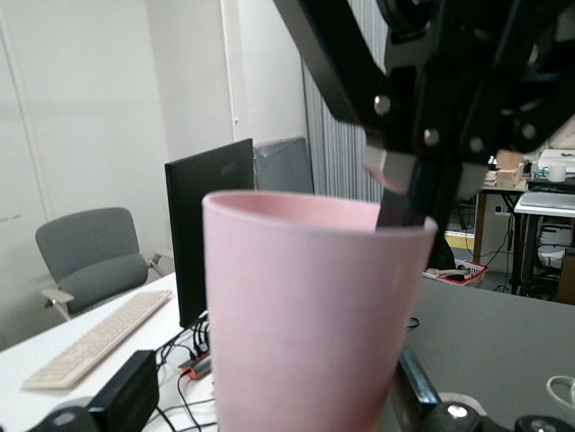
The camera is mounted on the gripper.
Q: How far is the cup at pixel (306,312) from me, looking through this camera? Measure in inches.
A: 4.2 inches
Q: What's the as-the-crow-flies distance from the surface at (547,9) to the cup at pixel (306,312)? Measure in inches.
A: 4.6 inches
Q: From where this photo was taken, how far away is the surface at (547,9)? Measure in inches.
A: 4.6 inches
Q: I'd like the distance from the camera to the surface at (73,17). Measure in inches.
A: 84.2 inches
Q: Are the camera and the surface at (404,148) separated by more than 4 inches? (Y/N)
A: Y
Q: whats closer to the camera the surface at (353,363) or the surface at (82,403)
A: the surface at (353,363)
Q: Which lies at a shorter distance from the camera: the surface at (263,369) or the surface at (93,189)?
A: the surface at (263,369)
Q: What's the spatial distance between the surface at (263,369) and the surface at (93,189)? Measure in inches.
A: 96.6 inches
